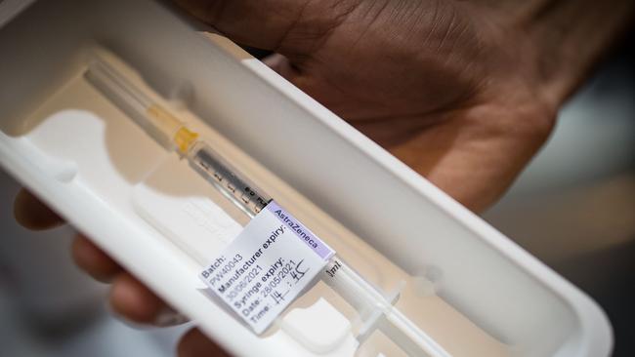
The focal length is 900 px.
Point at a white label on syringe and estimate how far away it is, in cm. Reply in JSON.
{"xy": [267, 266], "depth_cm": 27.4}
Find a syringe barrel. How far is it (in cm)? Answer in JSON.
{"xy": [228, 179], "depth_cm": 29.1}
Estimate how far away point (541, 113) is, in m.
0.368
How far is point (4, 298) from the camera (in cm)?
35.9
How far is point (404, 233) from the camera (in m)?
0.281
